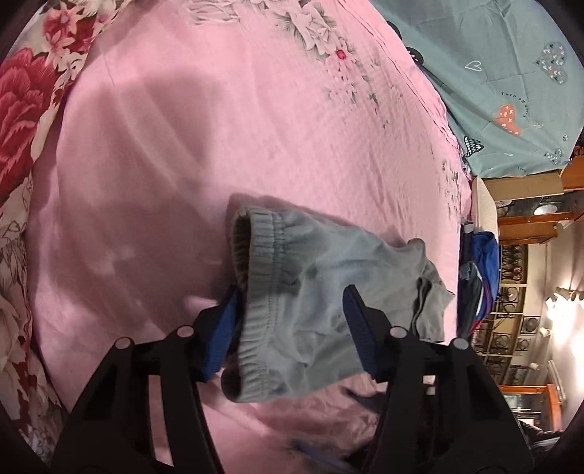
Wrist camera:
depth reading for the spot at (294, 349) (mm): 147
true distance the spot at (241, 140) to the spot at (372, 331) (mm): 132
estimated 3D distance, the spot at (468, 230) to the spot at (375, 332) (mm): 971
